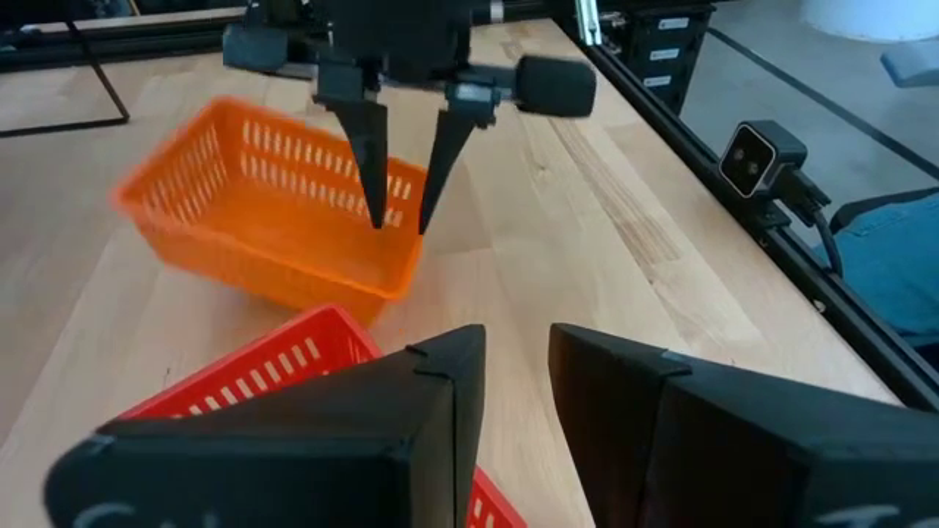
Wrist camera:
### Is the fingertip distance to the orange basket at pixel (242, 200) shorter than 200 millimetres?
no

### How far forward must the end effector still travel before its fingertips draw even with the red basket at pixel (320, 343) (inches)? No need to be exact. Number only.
5

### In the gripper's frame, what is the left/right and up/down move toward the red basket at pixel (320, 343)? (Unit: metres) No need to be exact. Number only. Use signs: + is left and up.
(0.09, -0.06)

